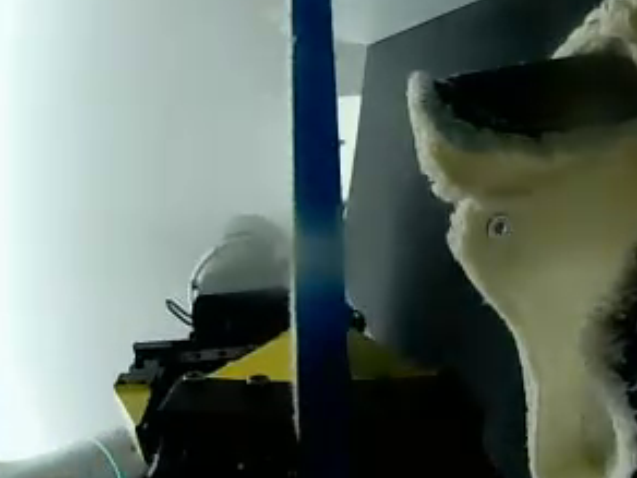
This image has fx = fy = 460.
- How far off is the surface at 101,138 from whoever took this picture? Answer in centimetres. Leave out the unit.
= 141
- distance camera the surface at 5,210
Answer in centimetres. Leave out the unit.
= 140
- how far is the surface at 5,210 from the surface at 77,169 in real life
Answer in centimetres. Leave out the unit.
= 35
- How far does the surface at 64,70 lie from the point of view of this shot? Answer in centimetres. Leave out the unit.
= 131
- I'm wondering how far the surface at 188,44 is from the surface at 101,138. Answer in centimetres. Leave out the unit.
= 44
